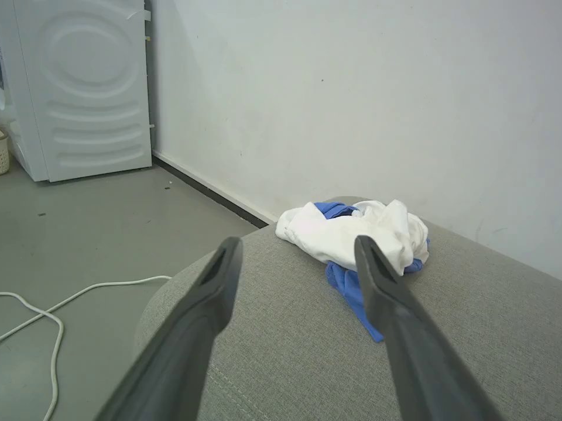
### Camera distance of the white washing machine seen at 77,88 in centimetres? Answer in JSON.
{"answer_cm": 116.4}

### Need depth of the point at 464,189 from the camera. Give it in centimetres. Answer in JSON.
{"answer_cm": 62.0}

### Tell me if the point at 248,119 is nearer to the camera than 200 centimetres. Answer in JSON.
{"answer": true}

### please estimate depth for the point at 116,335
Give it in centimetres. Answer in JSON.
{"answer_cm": 68.8}

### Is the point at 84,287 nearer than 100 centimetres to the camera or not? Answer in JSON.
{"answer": true}

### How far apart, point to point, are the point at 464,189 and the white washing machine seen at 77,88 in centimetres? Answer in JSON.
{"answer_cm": 140.2}

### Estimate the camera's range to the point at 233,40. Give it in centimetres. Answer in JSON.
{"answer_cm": 97.5}

